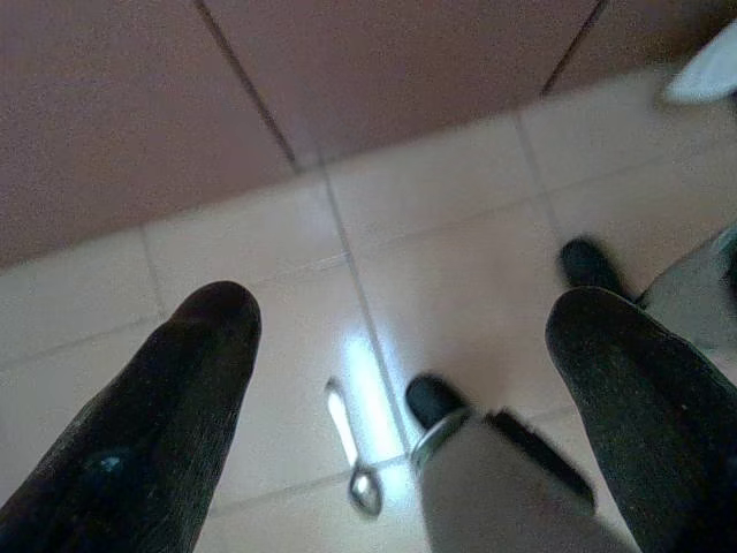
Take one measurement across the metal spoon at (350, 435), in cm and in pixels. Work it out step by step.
Physical span ~ 18.2 cm
Opposite edges: (340, 388), (370, 517)
Span in the image = sqrt((370 - 340)**2 + (517 - 388)**2) = 132 px
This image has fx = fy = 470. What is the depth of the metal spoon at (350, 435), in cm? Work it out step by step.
Distance from the camera = focal length * physical span / span in the image = 470 * 18.2 / 132 = 64.8 cm
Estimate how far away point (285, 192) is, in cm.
67.1
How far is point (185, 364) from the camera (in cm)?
7.0
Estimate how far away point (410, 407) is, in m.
0.631
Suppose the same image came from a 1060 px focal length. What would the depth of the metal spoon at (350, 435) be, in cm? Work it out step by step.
Distance from the camera = focal length * physical span / span in the image = 1060 * 18.2 / 132 = 146.2 cm
